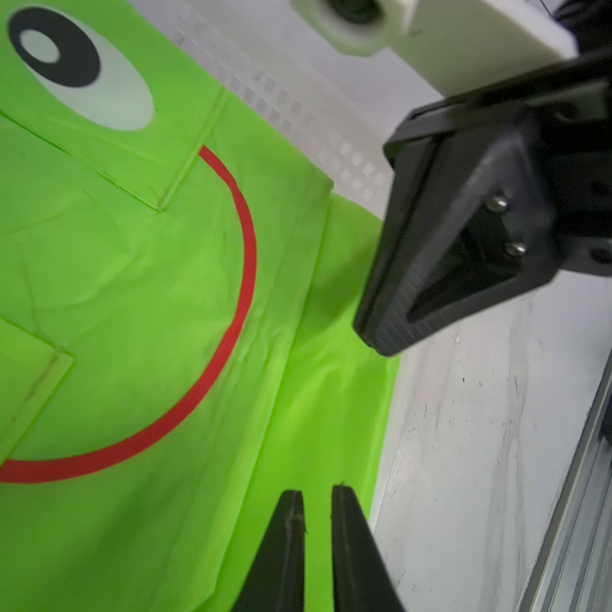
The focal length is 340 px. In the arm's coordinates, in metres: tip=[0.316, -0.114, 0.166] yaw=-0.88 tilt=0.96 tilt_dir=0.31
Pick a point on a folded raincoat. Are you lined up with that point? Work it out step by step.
Folded raincoat: at (120, 291)
Going straight down, the gripper lands at: (230, 484)
Error right in the picture ≈ -0.058 m
Error up in the picture ≈ 0.077 m
Picture right, in the arm's axes = (cos(yaw), sin(yaw)) = (cos(-0.88), sin(-0.88)) = (0.637, -0.771)
Picture up, in the arm's axes = (-sin(yaw), cos(yaw)) = (0.771, 0.637)
Move = error right * picture right + error up * picture up = -0.058 * (0.637, -0.771) + 0.077 * (0.771, 0.637) = (0.022, 0.094) m
New position = tip + move = (0.316, -0.114) + (0.022, 0.094) = (0.338, -0.020) m
Distance to move = sqrt(0.022^2 + 0.094^2) = 0.097 m
Lined up (within 0.02 m)? 0.097 >= 0.02, so no
